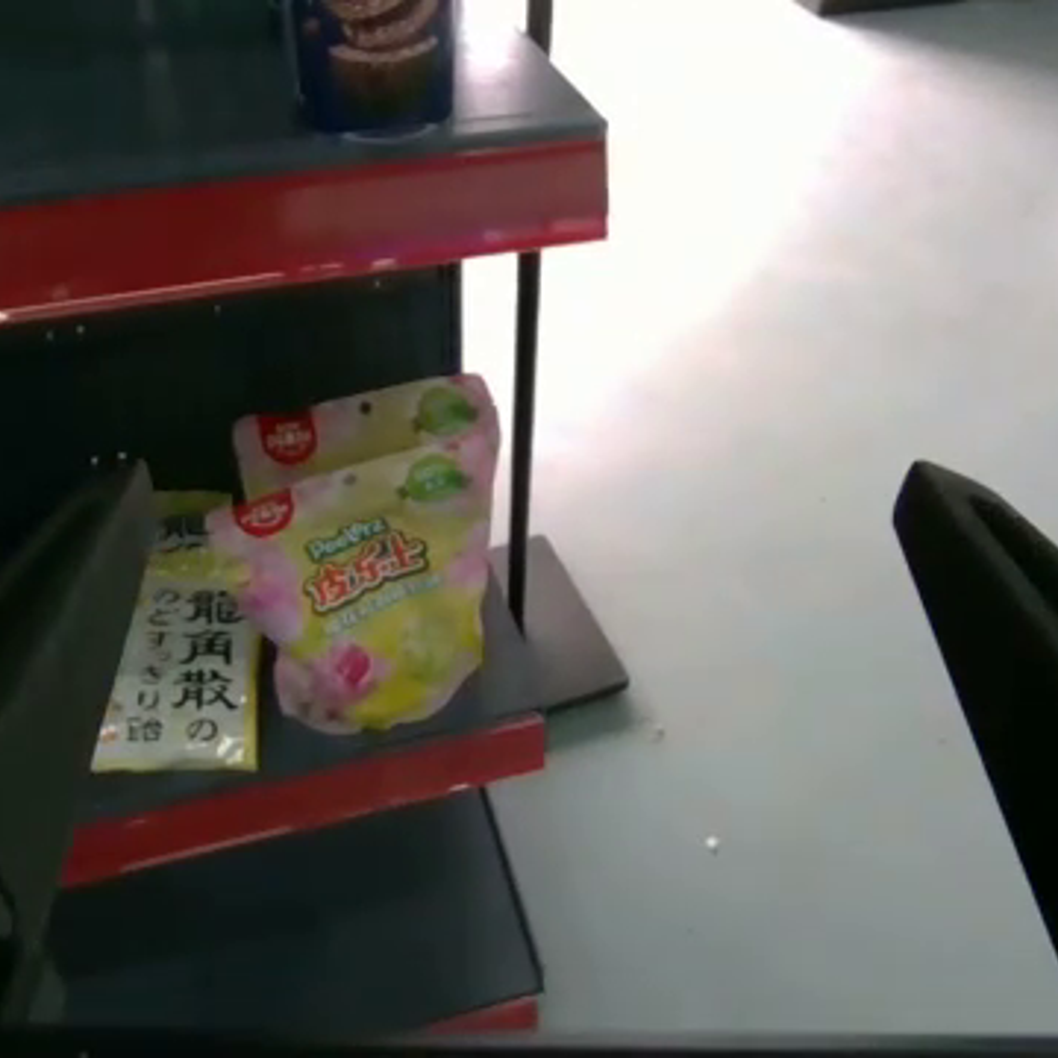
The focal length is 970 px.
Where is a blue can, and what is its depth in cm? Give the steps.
Pixel: (374, 45)
Opposite edges: (295, 66), (454, 66)
Apparent size = 454 - 295 = 159 px
Physical size ≈ 6.0 cm
Distance = focal length * physical size / apparent size = 970 * 6.0 / 159 = 36.6 cm
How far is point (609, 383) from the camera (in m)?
1.90
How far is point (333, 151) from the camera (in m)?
0.36
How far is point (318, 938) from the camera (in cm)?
98.6
